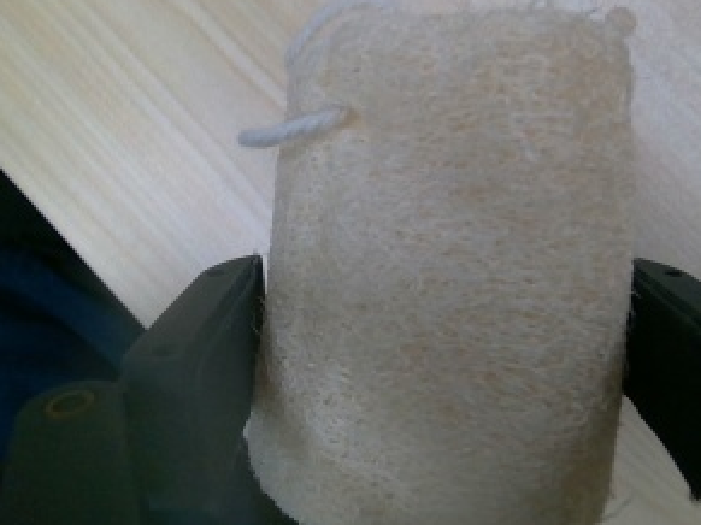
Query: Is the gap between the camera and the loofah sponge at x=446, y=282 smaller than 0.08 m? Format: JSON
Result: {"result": true}
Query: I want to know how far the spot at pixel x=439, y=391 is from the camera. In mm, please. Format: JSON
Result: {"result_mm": 61}
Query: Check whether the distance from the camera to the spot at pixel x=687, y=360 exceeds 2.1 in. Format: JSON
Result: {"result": true}
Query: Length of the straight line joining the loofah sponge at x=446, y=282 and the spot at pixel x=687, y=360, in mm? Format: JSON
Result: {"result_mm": 40}
